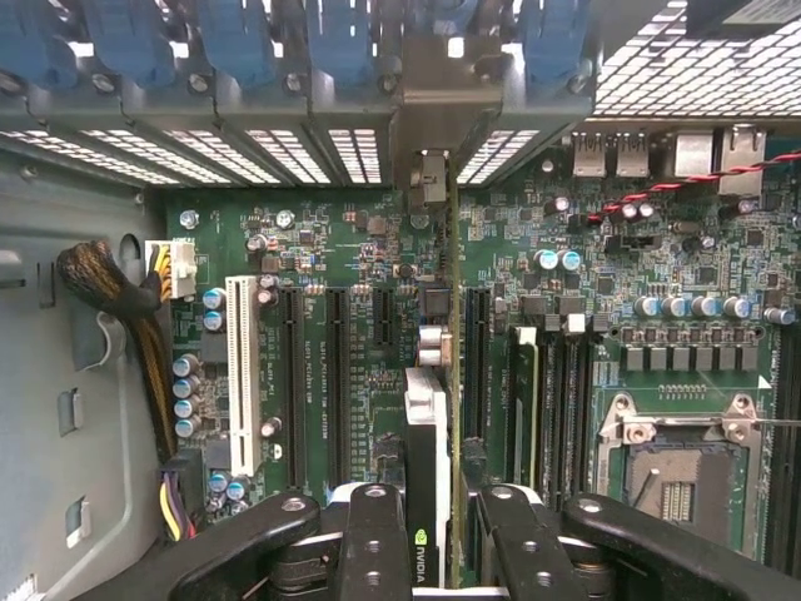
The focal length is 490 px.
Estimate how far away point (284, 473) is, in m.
0.225
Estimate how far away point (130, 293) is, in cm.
15.6
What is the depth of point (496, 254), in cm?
21.7
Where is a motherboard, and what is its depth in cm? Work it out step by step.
Pixel: (621, 359)
Edge pixels: (172, 318), (779, 361)
Apparent span = √((779 − 172)² + (361 − 318)²) = 609 px
Actual span ≈ 27.6 cm
Depth = focal length × actual span ÷ apparent span = 490 × 27.6 ÷ 609 = 22.2 cm
